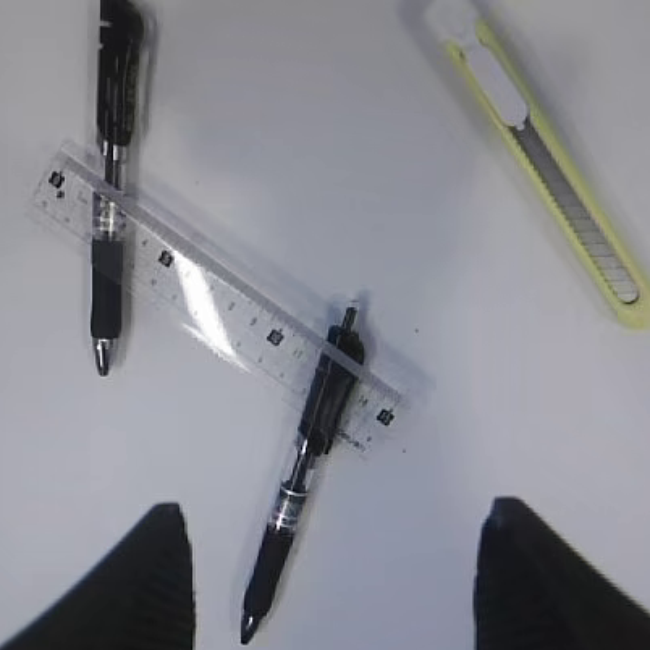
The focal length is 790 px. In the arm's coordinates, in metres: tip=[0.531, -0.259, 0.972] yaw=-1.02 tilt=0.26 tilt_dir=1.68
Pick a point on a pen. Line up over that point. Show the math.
Pen: at (330, 384)
Spot straight below the gripper: (435, 279)
Error right in the picture ≈ -0.036 m
Error up in the picture ≈ -0.037 m
Picture right, in the arm's axes = (cos(yaw), sin(yaw)) = (cos(-1.02), sin(-1.02)) = (0.523, -0.852)
Picture up, in the arm's axes = (-sin(yaw), cos(yaw)) = (0.852, 0.523)
Move = error right × picture right + error up × picture up = -0.036 × (0.523, -0.852) + (-0.037) × (0.852, 0.523) = (-0.050, 0.011) m
Goal = tip + move = (0.531, -0.259) + (-0.050, 0.011) = (0.481, -0.248) m
Distance to move = √((-0.050)² + 0.011²) = 0.051 m
Lined up to begin with (within 0.02 m)? 0.051 ≥ 0.02, so no
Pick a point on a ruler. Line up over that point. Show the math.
Ruler: at (177, 270)
Spot straight below the gripper: (435, 279)
Error right in the picture ≈ -0.094 m
Error up in the picture ≈ 0.001 m
Picture right, in the arm's axes = (cos(yaw), sin(yaw)) = (cos(-1.02), sin(-1.02)) = (0.523, -0.852)
Picture up, in the arm's axes = (-sin(yaw), cos(yaw)) = (0.852, 0.523)
Move = error right × picture right + error up × picture up = -0.094 × (0.523, -0.852) + 0.001 × (0.852, 0.523) = (-0.048, 0.081) m
Goal = tip + move = (0.531, -0.259) + (-0.048, 0.081) = (0.483, -0.178) m
Distance to move = √((-0.048)² + 0.081²) = 0.094 m
Lined up to begin with (within 0.02 m)? 0.094 ≥ 0.02, so no
